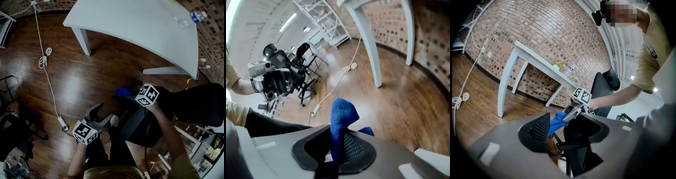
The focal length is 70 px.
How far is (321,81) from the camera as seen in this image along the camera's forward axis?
143.6 cm

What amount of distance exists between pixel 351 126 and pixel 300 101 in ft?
4.684

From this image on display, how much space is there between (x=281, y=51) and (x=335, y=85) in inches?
47.29

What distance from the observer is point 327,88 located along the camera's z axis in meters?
1.149

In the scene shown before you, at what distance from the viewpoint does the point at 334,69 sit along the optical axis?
1374 mm

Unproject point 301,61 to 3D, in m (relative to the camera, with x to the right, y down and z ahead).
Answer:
(-1.478, -1.181, 2.369)

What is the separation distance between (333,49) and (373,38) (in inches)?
91.03

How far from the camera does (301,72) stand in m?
1.127

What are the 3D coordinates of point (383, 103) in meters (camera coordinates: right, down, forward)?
(0.440, 0.136, 0.557)

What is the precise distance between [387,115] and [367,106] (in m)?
0.213

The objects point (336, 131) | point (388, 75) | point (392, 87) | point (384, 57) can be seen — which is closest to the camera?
point (336, 131)

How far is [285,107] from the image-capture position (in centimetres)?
202.5

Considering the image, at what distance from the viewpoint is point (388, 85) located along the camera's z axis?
0.614 metres

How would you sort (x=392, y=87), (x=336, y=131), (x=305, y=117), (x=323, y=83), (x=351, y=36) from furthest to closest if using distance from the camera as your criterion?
(x=351, y=36) > (x=323, y=83) > (x=305, y=117) > (x=392, y=87) > (x=336, y=131)

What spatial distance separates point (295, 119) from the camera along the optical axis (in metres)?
1.209

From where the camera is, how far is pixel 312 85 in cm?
157.1

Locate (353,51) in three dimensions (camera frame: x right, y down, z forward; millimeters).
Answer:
(346, -848, 1368)

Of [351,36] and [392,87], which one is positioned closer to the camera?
[392,87]

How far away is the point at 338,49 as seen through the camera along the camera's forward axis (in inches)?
76.98

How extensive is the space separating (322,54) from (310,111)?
2.462 meters

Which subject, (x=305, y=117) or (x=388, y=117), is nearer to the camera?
(x=388, y=117)

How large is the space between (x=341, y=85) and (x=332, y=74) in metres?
0.401
